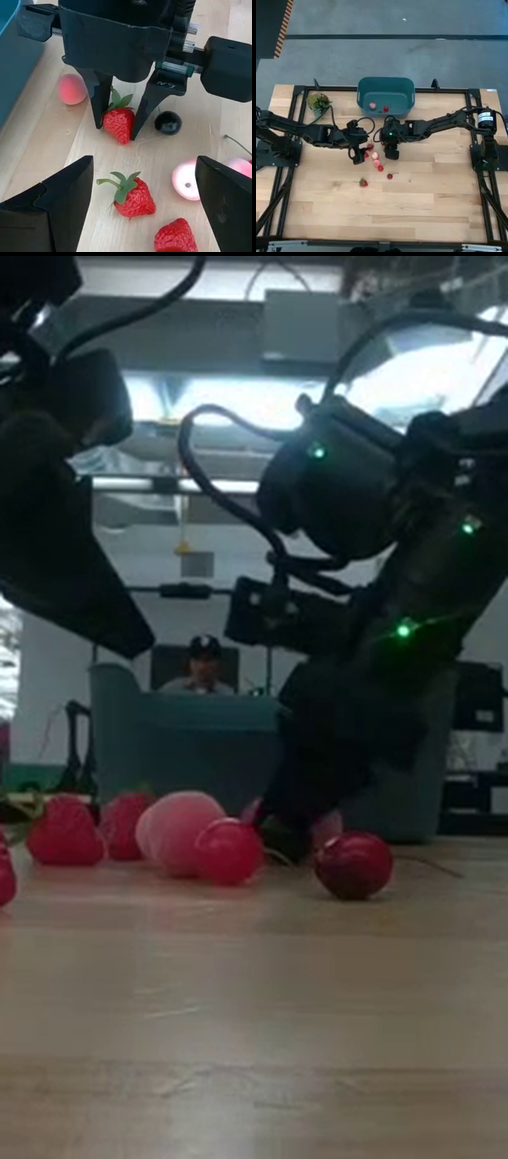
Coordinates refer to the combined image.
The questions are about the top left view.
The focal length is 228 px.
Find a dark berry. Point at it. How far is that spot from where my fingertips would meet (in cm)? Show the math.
Where the fingertips would meet: at (144, 168), depth ≈ 11.0 cm
Dark berry: at (167, 122), depth ≈ 21.1 cm
Forward = object depth - fingertip depth = 21.1 - 11.0 = 10.1 cm
Right of the fingertips ≈ 3.1 cm
Down from the fingertips ≈ -2.4 cm
Distance = √(forward² + right² + down²) = √(10.1² + 3.1² + (-2.4)²) = 10.8 cm
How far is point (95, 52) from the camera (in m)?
0.127
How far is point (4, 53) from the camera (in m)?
0.216
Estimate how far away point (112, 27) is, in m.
0.110
